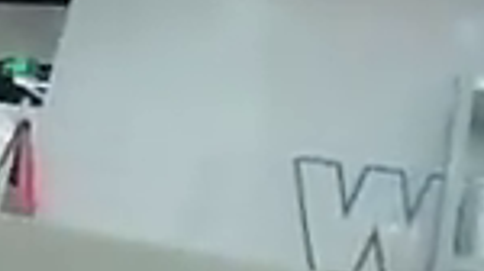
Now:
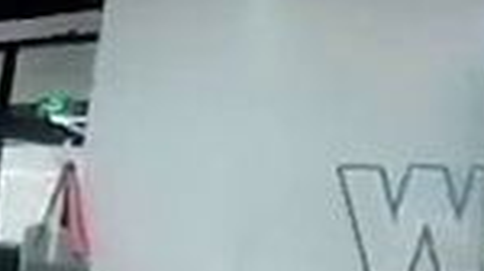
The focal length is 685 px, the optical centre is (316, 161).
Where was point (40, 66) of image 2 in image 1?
[8, 23]
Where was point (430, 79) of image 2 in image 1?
[399, 81]
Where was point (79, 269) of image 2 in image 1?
hidden
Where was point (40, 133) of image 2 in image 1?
[0, 92]
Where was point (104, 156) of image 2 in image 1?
[61, 119]
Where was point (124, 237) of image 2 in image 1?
[71, 202]
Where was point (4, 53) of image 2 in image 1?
out of view
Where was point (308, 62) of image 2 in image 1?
[278, 50]
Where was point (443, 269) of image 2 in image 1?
out of view
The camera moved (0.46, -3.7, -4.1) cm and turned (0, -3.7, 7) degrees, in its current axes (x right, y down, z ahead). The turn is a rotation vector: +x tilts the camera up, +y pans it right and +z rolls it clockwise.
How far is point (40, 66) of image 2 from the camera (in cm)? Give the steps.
Same point in image 1: (8, 23)
Lens distortion: too large to triangulate
Depth by eye ~ 389.2 cm
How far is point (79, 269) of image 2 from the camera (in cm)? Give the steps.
Same point in image 1: hidden, so can't triangulate
Depth by eye ~ 262.4 cm
